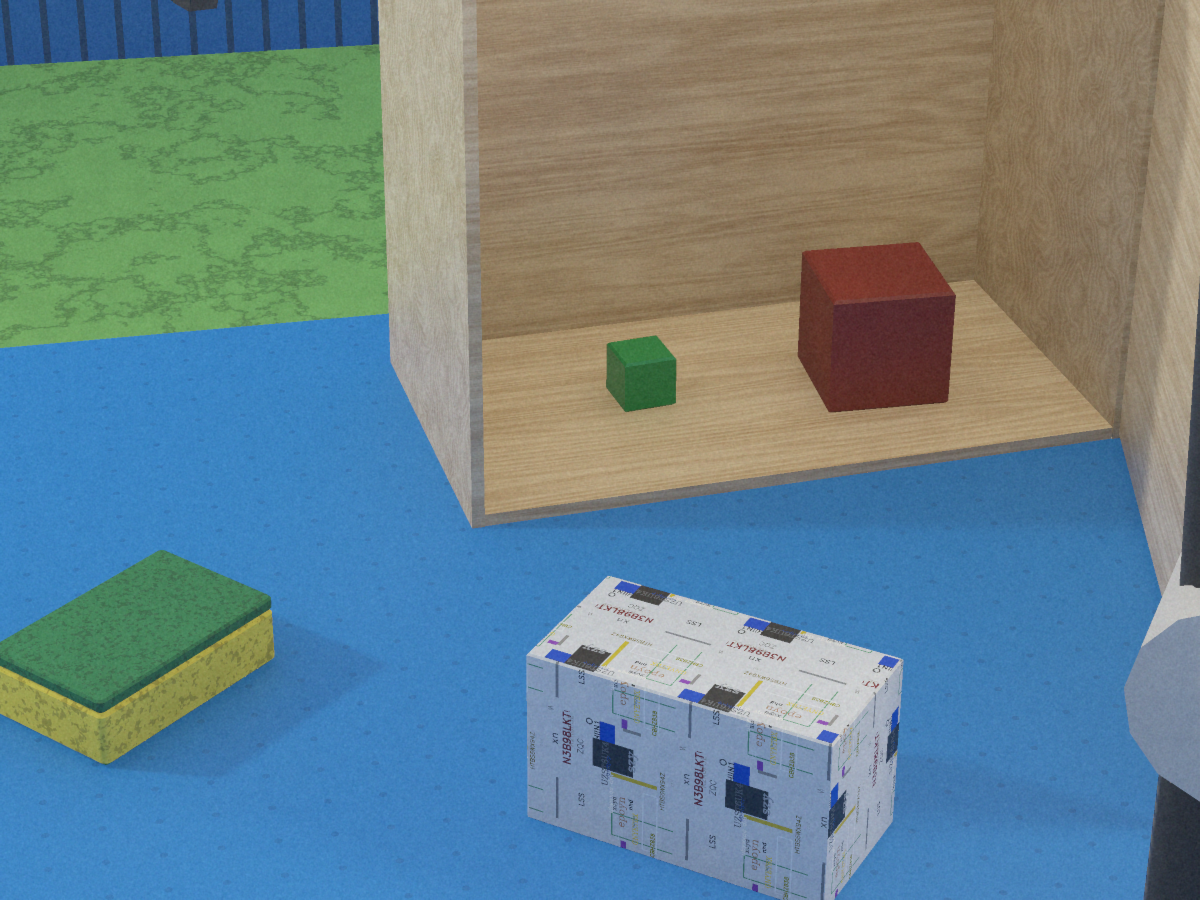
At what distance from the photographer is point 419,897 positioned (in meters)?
1.050

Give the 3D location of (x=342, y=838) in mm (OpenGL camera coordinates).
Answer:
(-99, -149, -1082)

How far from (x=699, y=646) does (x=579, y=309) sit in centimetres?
41.8

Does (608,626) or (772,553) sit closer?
(608,626)

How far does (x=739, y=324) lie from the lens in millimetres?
1460

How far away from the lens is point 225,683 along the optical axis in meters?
1.167

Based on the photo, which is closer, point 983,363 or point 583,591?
point 583,591

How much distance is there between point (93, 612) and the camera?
1164 millimetres

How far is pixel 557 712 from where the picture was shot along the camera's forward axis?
1.062 metres

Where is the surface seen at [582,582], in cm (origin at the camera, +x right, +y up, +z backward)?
(-0.8, -5.9, -124.7)

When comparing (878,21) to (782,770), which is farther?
(878,21)

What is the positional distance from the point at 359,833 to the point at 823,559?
0.925 ft

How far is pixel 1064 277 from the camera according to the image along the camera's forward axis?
54.93 inches

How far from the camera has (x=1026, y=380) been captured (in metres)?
1.406

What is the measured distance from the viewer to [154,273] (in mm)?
3467

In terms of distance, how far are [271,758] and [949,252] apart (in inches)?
21.14

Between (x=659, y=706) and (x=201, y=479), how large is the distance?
0.366 m
